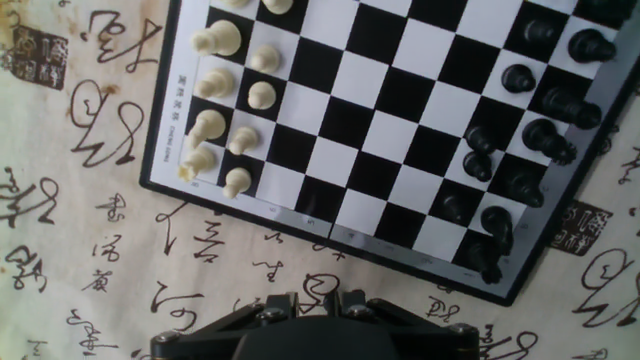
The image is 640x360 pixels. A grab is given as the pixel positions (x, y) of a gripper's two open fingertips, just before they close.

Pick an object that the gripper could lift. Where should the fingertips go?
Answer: [[451, 158], [505, 150]]

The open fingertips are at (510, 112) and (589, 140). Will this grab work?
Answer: Yes

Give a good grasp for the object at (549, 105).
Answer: [[521, 109], [584, 136]]

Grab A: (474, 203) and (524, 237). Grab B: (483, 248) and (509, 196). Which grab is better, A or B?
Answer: A

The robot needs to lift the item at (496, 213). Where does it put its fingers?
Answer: [[468, 209], [523, 236]]

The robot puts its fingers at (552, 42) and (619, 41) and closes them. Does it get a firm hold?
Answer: Yes

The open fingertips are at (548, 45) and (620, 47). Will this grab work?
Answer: Yes

